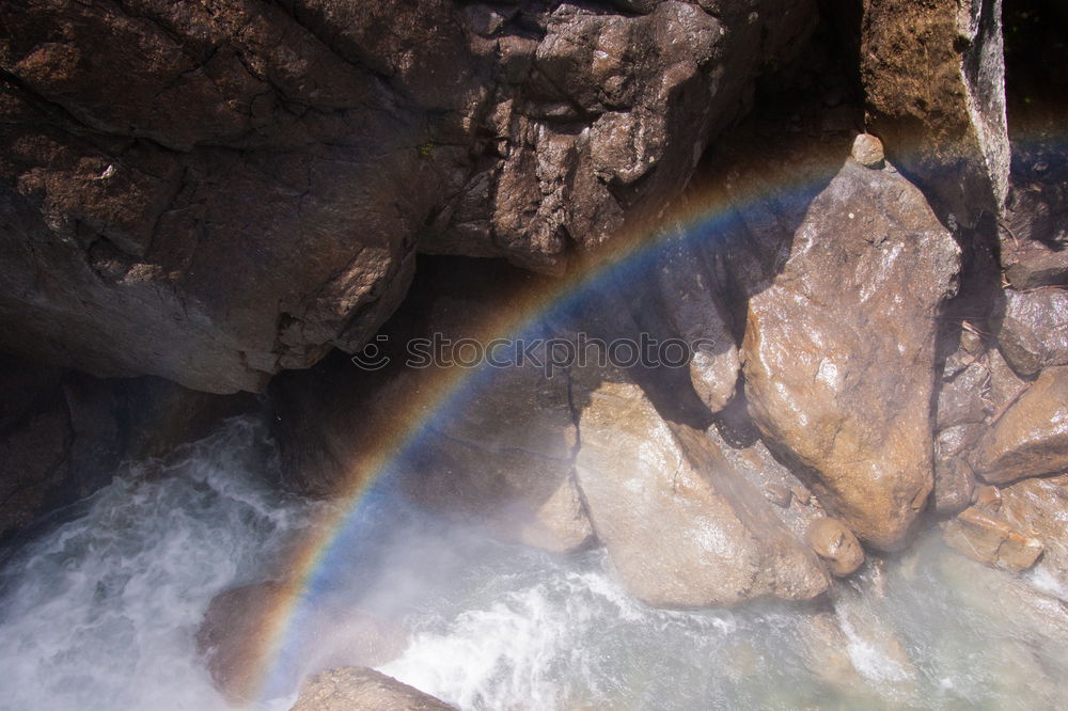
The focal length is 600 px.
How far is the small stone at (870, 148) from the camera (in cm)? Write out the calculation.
Opposite edges: (867, 133), (867, 167)
True size ≈ 26.8 cm
Apparent size = 167 - 133 = 34 px
Depth = focal length * true size / apparent size = 600 * 26.8 / 34 = 472.9 cm
